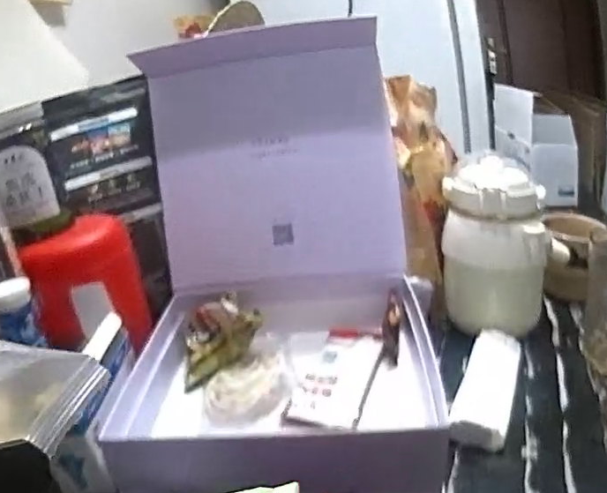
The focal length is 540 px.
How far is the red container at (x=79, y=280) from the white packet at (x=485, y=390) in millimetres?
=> 324 mm
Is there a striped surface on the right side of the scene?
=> Yes, there is a dark surface with lighter stripes on the right.
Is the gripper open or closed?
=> I can't tell, because the gripper's jaws aren't clearly visible in this photo.
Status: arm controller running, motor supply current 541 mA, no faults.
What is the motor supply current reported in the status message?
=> 541 mA
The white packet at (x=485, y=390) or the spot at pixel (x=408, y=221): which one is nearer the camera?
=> the white packet at (x=485, y=390)
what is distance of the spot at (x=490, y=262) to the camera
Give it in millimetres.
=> 449 mm
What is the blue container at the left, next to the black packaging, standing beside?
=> That container is red, not blue; it's beside the big box.
